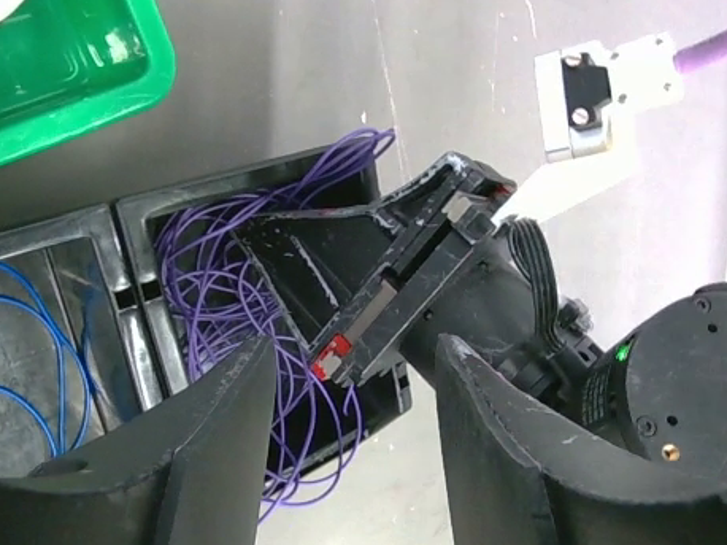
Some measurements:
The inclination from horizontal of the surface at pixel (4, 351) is 2°.
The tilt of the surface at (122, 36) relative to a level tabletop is 87°.
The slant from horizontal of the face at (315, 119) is 0°.
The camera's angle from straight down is 40°.
